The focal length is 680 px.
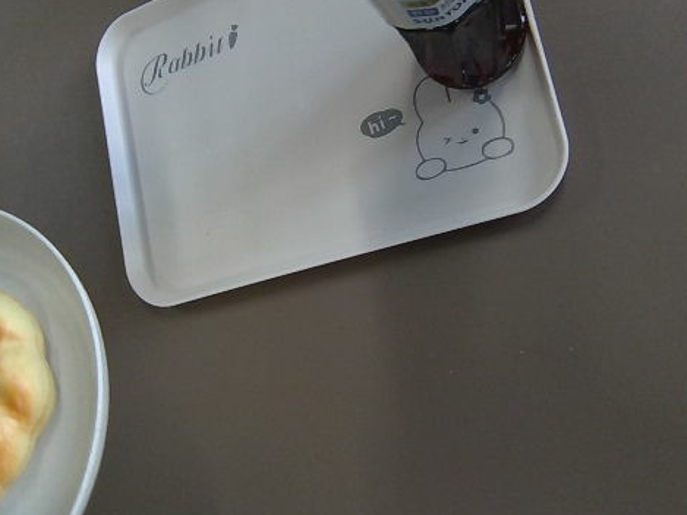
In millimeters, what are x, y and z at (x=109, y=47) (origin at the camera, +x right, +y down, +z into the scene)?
(-176, -158, 503)

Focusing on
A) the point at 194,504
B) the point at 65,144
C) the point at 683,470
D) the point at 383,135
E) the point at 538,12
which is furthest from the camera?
the point at 65,144

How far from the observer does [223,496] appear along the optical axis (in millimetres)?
454

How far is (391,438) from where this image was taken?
1.354ft

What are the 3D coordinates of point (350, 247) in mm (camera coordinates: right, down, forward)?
(5, -6, 426)

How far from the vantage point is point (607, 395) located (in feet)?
1.21

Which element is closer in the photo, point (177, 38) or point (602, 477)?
point (602, 477)

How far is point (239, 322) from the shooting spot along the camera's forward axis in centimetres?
45.8

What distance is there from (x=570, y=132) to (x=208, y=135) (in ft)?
0.79

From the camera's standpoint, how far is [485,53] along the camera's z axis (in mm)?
357

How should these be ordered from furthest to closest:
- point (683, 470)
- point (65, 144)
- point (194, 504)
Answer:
point (65, 144)
point (194, 504)
point (683, 470)

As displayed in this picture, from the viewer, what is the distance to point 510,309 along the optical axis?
39.0 cm

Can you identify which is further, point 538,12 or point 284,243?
point 284,243

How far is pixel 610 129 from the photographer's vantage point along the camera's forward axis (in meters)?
0.37

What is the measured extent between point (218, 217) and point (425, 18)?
223 millimetres

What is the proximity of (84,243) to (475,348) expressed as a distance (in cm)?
30.5

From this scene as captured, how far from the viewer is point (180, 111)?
484 mm

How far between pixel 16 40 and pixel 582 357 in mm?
499

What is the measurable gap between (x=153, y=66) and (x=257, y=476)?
30.1 cm

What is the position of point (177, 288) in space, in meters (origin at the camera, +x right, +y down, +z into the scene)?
(-0.116, 0.022, 0.475)

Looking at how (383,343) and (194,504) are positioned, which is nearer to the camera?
(383,343)

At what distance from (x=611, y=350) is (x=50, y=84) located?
45.6 cm

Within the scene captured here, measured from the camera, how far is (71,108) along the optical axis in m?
0.53
